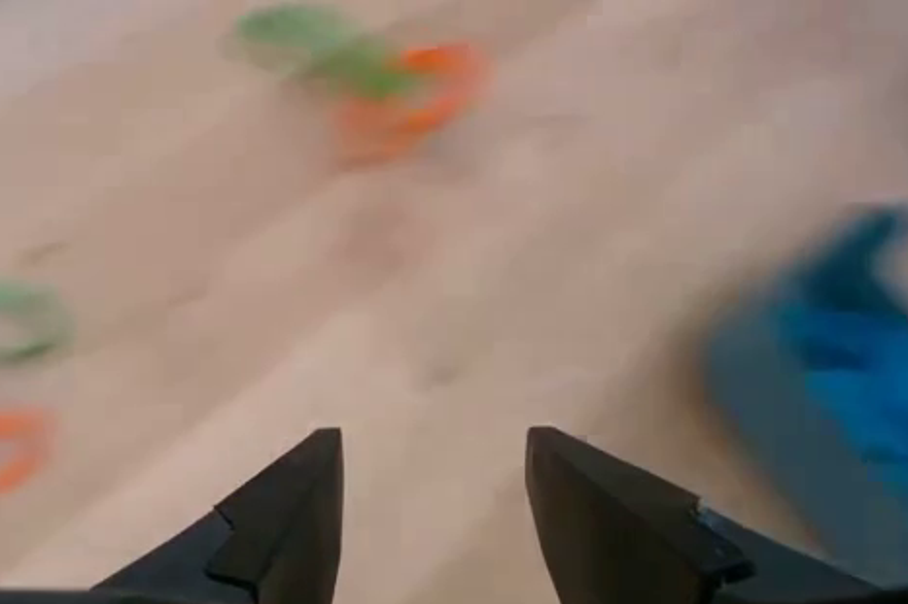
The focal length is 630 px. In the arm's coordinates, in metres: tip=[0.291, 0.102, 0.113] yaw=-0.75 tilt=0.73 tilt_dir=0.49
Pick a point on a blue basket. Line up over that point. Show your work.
Blue basket: pixel (873, 369)
Where the gripper would land: (310, 520)
Error right in the image ≈ 0.221 m
Error up in the image ≈ 0.058 m
Image right, in the arm's axes = (cos(yaw), sin(yaw)) = (cos(-0.75), sin(-0.75)) = (0.732, -0.682)
Image up, in the arm's axes = (-sin(yaw), cos(yaw)) = (0.682, 0.732)
Move = error right * image right + error up * image up = 0.221 * (0.732, -0.682) + 0.058 * (0.682, 0.732) = (0.201, -0.108) m
Target = tip + move = (0.291, 0.102) + (0.201, -0.108) = (0.492, -0.006) m
Length of the move = sqrt(0.201^2 + (-0.108)^2) = 0.228 m
Already lined up (within 0.02 m)? 0.228 >= 0.02, so no
